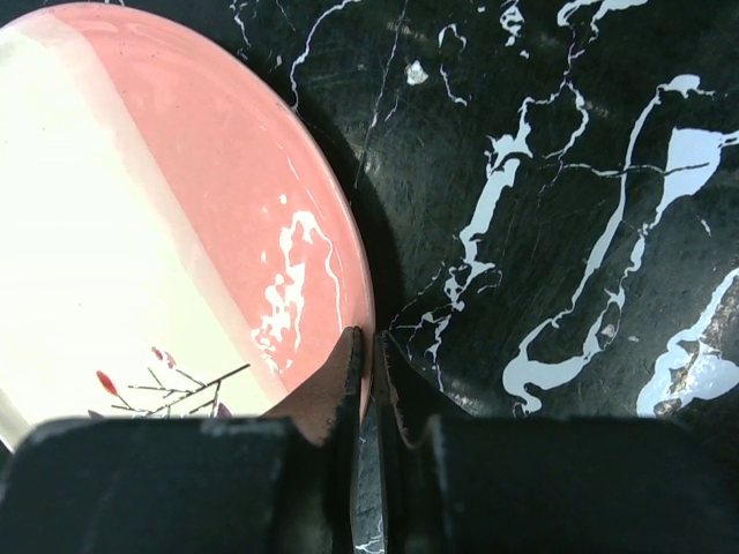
I'd like the distance from the camera to the spot at pixel (x=430, y=66). -> about 13.4cm
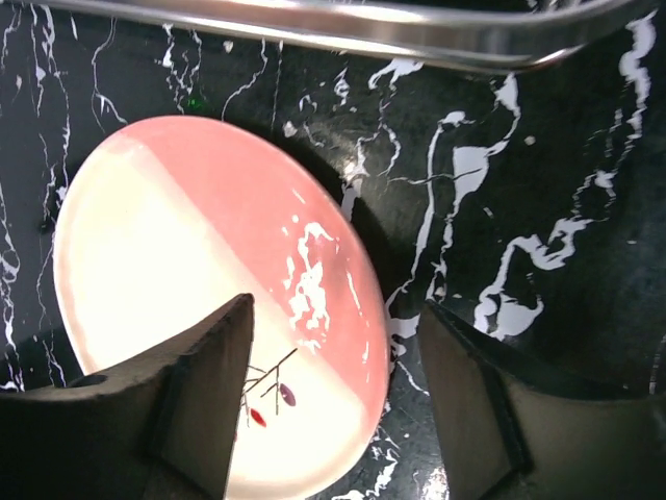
I'd like the distance from the camera to the spot at pixel (x=521, y=70). -> about 14.3cm
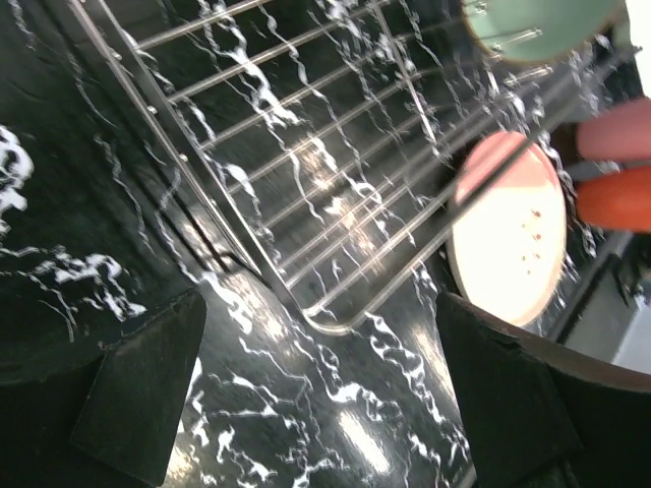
I'd like the distance from the camera to the spot at pixel (x=160, y=117). -> about 24.1cm
